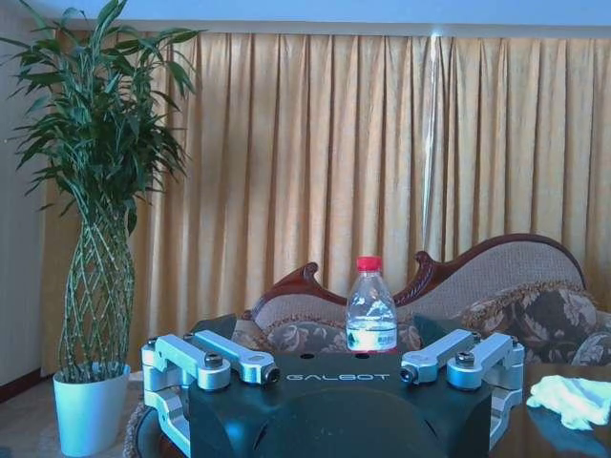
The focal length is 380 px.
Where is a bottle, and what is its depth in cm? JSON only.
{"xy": [370, 310], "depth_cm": 47.6}
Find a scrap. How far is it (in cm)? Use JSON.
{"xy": [573, 399], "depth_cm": 49.0}
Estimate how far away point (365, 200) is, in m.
2.442
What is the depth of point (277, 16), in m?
2.180
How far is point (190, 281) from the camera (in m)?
2.456
